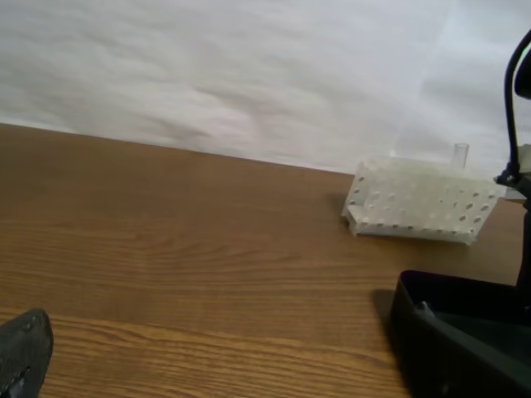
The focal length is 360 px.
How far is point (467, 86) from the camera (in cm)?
56.7
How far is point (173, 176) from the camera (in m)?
0.55
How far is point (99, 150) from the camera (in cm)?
58.6
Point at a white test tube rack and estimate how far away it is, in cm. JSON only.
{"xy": [419, 199], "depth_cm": 45.8}
